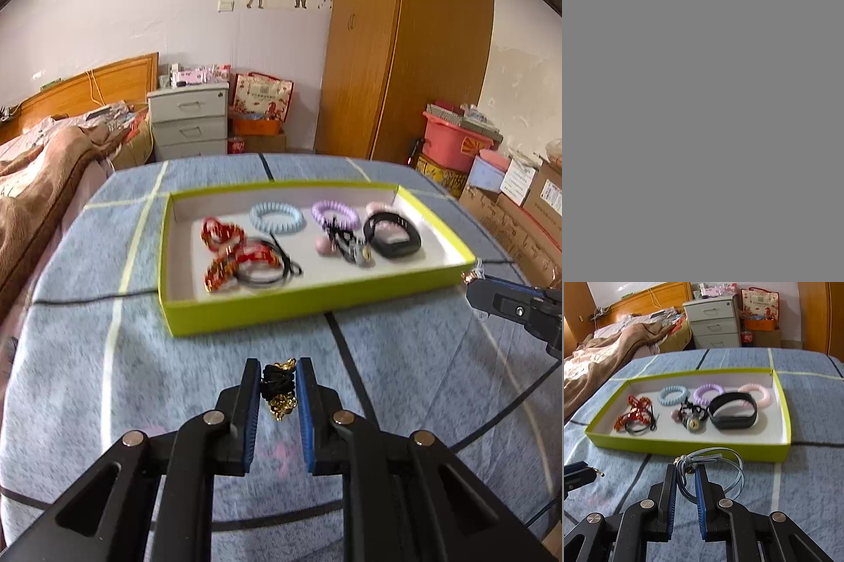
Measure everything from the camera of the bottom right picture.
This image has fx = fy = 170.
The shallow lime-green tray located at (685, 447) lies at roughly 7.2 inches from the camera.
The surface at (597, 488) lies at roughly 7.2 inches from the camera.
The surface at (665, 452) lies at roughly 7.8 inches from the camera.
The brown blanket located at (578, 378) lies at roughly 27.5 inches from the camera.
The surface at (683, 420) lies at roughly 9.1 inches from the camera.
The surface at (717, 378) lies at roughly 11.2 inches from the camera.
